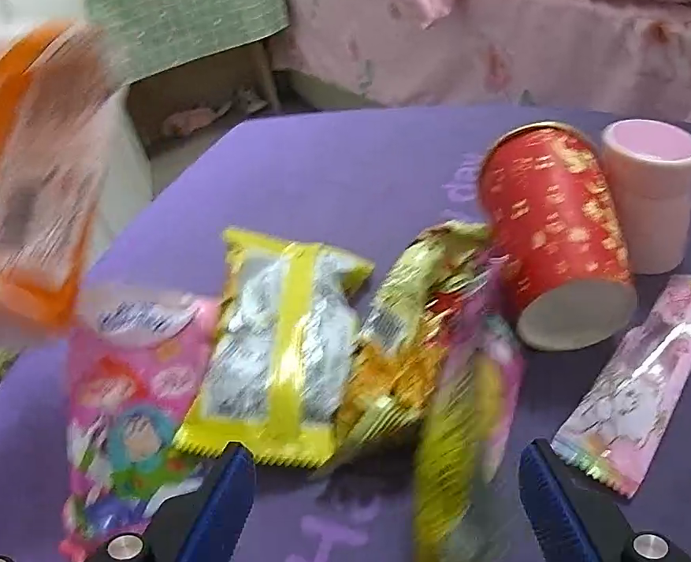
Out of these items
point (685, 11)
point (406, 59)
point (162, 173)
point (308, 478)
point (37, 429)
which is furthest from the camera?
point (162, 173)

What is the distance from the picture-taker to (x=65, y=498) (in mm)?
201

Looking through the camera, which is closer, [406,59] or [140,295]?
[140,295]

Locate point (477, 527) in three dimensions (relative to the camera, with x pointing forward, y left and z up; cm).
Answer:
(11.2, -3.4, -6.4)

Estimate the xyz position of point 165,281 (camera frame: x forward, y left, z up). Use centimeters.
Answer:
(31.5, 12.2, 0.1)

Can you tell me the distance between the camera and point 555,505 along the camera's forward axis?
8.1 centimetres

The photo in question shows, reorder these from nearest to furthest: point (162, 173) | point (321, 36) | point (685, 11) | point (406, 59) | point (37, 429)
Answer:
1. point (37, 429)
2. point (685, 11)
3. point (406, 59)
4. point (321, 36)
5. point (162, 173)

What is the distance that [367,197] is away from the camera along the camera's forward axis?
1.071 ft

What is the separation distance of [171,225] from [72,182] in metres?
0.212

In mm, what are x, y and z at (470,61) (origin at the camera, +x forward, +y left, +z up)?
(718, -194, 361)

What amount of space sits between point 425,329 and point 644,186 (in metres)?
0.121

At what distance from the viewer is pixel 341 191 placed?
340mm

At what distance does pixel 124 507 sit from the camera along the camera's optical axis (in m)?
0.166

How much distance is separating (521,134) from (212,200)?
0.260m

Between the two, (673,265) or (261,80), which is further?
(261,80)

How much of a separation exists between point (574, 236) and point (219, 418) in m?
0.155

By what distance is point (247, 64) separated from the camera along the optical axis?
1941 mm

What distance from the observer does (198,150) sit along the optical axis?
1845mm

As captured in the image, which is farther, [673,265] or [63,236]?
[673,265]

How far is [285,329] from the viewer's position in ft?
0.671

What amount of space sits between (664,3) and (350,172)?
391 mm

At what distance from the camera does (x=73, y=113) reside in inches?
6.66

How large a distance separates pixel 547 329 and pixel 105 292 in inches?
7.70
